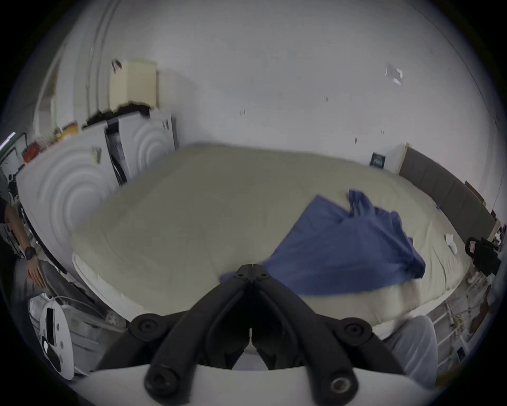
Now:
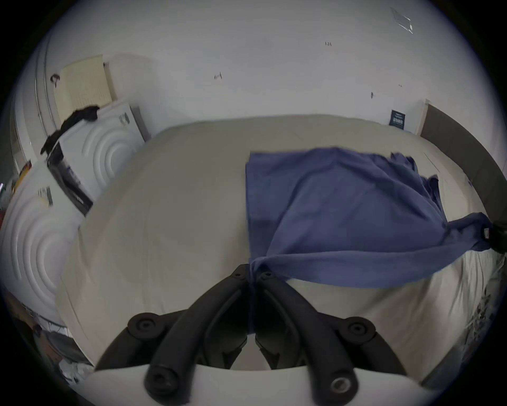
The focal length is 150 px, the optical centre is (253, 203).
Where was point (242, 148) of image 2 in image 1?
[253, 165]
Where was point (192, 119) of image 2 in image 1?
[216, 140]
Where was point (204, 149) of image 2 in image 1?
[228, 162]
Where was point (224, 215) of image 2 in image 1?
[242, 192]
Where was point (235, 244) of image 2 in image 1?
[247, 202]
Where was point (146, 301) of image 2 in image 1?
[190, 221]
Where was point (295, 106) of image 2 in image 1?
[294, 144]
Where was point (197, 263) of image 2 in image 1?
[226, 207]
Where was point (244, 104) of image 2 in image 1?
[257, 137]
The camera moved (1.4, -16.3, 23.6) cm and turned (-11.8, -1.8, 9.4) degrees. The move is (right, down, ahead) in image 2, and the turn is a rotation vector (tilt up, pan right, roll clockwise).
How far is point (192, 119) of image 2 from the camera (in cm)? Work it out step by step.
In image 1: (216, 140)
Lens distortion: too large to triangulate
Depth by eye ≈ 83.8 cm
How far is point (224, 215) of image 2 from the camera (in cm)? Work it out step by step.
In image 1: (242, 192)
Lens distortion: small
Corrected for the turn = (242, 192) rotated by (11.8, 1.8, -9.4) degrees = (242, 162)
Disparity in y = 162 - 215 = -53 px
Pixels from centre = 162 - 203 = -41 px
Depth = (focal length * move down - pixels from centre * move ahead) / disparity = (150 * (-16.3) - (-41) * 23.6) / (-53) = (-2445 - (-967.6)) / (-53) = -1477.4 / (-53) = 27.9 cm
